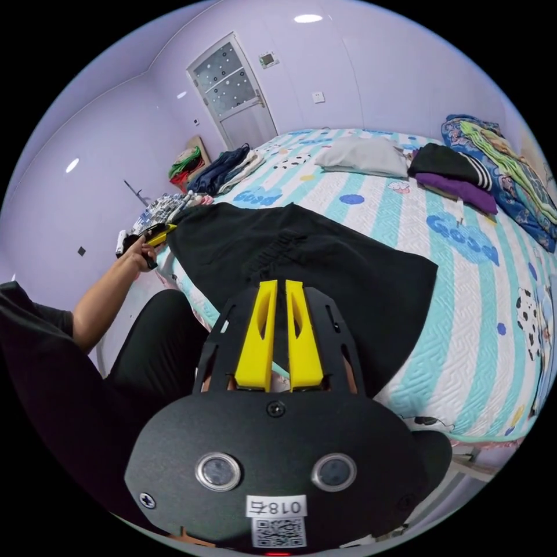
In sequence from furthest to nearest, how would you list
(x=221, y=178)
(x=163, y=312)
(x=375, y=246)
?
(x=221, y=178) > (x=163, y=312) > (x=375, y=246)

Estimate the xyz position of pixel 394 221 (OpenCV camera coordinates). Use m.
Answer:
(0.299, -0.165, 0.351)

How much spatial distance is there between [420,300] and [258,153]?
3.704 feet

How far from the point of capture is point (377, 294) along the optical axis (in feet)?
0.846

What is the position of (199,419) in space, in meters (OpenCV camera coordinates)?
(-0.027, 0.045, 0.039)

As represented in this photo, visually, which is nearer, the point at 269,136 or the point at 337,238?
the point at 337,238

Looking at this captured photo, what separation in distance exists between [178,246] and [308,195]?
493 millimetres

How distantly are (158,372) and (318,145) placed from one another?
1328 mm

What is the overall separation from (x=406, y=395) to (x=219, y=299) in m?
0.417

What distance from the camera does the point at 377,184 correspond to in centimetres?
45.4

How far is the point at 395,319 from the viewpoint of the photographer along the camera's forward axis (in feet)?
0.741

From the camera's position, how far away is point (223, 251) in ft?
1.424

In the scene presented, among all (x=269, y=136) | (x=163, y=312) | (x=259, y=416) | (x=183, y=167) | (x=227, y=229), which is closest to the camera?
(x=259, y=416)

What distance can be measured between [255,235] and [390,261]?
33.3 cm

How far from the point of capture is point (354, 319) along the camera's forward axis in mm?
252

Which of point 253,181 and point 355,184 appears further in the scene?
point 253,181

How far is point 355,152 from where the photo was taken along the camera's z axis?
18.81 inches

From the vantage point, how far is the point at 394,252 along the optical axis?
0.951ft

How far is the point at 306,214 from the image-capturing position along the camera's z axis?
423 millimetres

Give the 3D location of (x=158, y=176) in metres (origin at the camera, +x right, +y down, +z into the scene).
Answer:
(-2.033, -1.777, 1.897)

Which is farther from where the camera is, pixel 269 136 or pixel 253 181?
pixel 269 136

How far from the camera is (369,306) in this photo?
0.254 m

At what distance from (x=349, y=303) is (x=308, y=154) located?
0.917 metres
